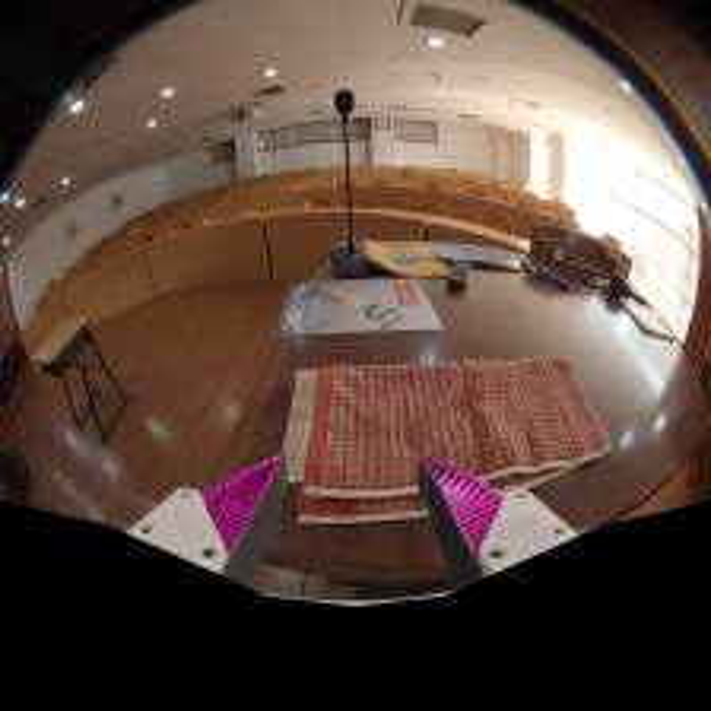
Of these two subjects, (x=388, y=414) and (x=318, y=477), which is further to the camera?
(x=388, y=414)

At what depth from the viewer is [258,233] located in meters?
2.63

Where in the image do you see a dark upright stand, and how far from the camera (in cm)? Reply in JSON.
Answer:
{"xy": [350, 261], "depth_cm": 63.8}

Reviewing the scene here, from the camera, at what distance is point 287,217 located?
244.7cm

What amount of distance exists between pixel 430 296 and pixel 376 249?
0.855 ft

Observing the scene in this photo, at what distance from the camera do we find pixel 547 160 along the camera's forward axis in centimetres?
371.2

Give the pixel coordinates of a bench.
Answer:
(61, 341)

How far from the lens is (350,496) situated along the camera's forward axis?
0.738 ft

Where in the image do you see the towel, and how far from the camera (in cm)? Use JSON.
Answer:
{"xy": [445, 423], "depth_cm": 27.9}

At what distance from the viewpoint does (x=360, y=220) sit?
2.19 metres

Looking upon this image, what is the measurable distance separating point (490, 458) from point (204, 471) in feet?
4.71

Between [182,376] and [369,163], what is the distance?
6614mm

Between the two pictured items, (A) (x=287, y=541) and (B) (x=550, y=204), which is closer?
(A) (x=287, y=541)

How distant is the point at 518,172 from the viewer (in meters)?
4.85

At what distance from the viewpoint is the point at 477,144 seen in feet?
16.57

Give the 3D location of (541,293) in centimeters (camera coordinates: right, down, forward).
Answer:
(45.3, -14.9, 55.7)

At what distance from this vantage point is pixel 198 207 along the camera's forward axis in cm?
387.8

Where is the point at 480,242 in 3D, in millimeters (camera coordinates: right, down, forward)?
(874, -782, 1696)

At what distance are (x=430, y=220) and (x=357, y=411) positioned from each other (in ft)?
6.60
